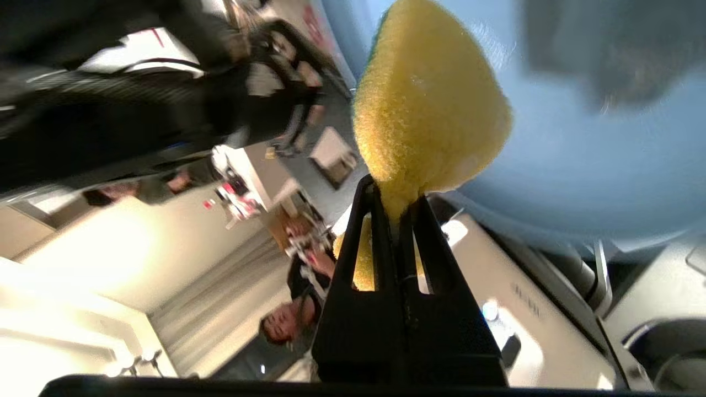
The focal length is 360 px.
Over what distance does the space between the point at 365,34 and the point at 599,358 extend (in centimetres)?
31.3

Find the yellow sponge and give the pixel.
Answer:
(431, 110)

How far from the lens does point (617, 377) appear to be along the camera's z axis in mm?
291

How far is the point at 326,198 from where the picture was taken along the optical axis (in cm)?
41.5

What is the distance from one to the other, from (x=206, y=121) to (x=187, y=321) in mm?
4173

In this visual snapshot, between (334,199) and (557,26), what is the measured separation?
0.302m

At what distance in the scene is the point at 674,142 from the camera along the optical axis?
0.121 meters

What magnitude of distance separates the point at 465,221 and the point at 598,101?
20.9cm

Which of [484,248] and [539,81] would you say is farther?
[484,248]

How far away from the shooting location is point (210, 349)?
372.2 cm

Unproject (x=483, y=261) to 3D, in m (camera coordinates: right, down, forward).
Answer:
(0.111, 0.055, 0.310)

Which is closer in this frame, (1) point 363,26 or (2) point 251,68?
(1) point 363,26

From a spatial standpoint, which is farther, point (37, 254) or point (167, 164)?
point (37, 254)

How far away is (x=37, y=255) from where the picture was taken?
291.1 centimetres

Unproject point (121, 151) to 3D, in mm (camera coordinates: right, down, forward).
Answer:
(-184, -37, 277)

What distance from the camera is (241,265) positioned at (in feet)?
13.481

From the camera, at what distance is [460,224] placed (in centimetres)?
33.0

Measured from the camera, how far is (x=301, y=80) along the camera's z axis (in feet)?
1.229

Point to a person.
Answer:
(286, 325)
